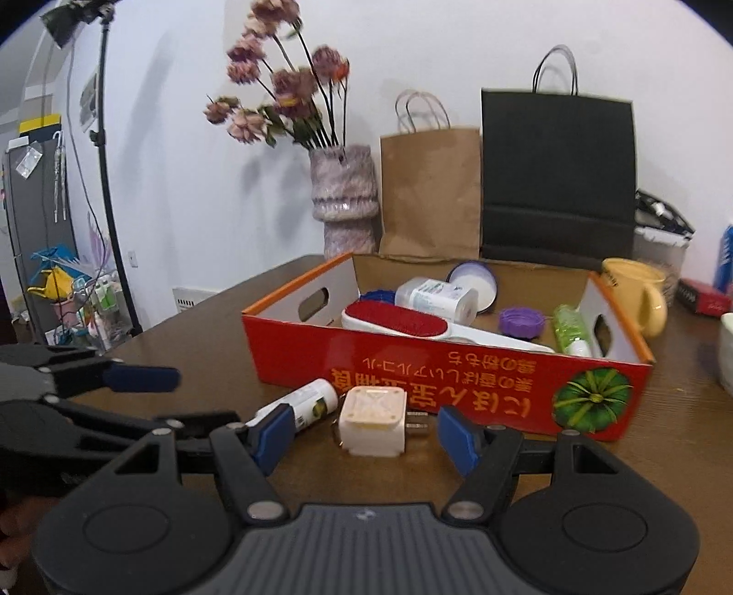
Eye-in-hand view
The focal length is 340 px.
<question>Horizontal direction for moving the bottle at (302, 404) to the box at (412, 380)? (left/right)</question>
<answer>right</answer>
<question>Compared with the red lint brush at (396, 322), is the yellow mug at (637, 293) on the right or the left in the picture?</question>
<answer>right</answer>
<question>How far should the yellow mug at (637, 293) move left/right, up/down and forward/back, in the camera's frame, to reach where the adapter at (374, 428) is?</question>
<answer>left 12.6 in, then down 4.2 in, then back 4.1 in</answer>
